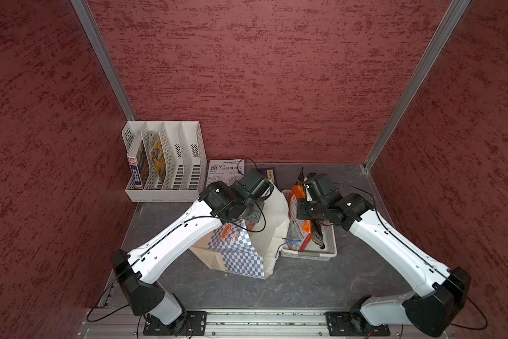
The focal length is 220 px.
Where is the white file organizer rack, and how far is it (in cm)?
(156, 149), 99.8 cm
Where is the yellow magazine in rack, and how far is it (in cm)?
(156, 154), 100.9 cm
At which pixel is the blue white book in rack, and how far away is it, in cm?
(137, 155), 93.7 cm
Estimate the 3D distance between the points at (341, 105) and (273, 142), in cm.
35.4
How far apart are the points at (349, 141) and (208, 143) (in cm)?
73.2
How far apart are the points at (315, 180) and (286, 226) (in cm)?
29.4
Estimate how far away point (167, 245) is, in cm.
42.8
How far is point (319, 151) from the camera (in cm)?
121.0
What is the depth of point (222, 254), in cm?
79.2
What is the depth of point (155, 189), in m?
1.115
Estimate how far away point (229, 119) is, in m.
1.053
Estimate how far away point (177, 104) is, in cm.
99.9
